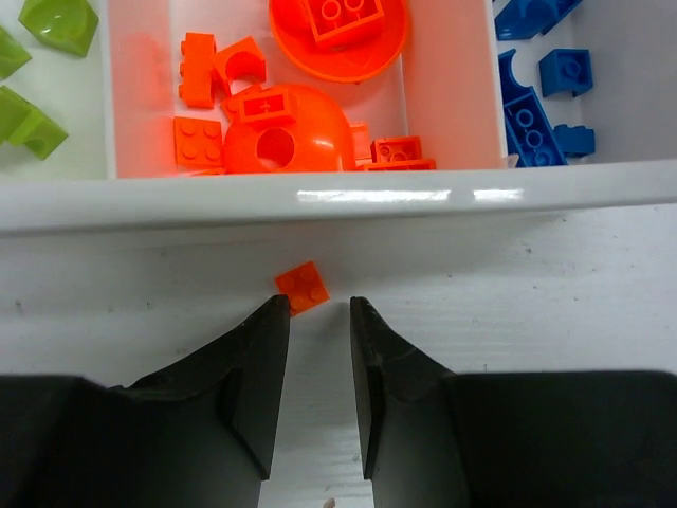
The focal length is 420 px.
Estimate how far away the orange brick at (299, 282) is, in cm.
16.0
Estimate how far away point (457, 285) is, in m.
0.16
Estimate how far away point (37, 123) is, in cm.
13.1
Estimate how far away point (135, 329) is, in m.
0.15
